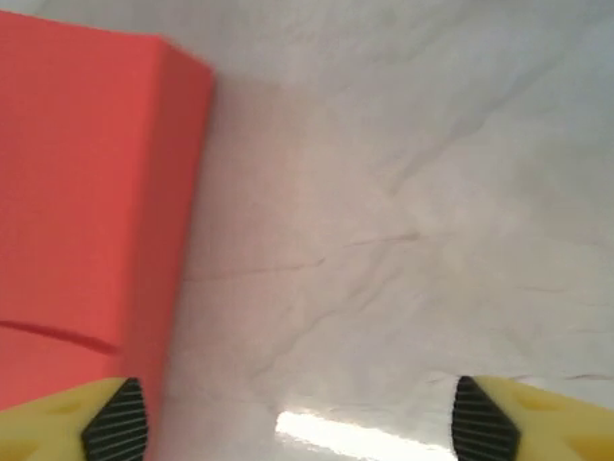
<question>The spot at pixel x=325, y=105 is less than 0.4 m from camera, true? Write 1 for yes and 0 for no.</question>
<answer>1</answer>
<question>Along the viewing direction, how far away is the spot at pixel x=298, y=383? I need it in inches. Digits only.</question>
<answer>8.1</answer>
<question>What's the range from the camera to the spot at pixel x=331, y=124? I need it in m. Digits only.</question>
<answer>0.191</answer>
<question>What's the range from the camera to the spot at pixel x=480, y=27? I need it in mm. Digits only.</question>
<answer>167</answer>
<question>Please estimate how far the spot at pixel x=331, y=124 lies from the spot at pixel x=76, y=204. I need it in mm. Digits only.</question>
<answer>91</answer>
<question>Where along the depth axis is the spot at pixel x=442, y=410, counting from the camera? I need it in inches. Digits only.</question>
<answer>7.2</answer>
